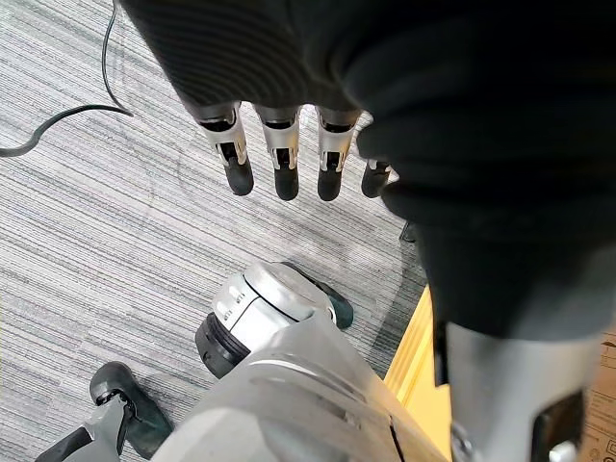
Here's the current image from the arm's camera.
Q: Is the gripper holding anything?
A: No, nothing that can be seen.
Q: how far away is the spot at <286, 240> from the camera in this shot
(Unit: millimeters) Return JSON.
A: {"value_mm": 547}
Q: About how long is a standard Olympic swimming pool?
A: An Olympic swimming pool is 50 metres long.
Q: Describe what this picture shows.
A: A robot hand with black-tipped metal fingers hangs over a grey streaked floor, with silver and black robot parts below it and a yellow-orange surface at the lower right.
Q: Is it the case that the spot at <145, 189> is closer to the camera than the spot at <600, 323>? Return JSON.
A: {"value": false}
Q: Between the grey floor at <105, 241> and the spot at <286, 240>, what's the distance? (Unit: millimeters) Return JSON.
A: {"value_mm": 325}
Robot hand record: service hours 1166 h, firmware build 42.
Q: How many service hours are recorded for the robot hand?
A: The robot hand has 1166 h of service recorded.
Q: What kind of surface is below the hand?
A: A grey floor with fine streaks.
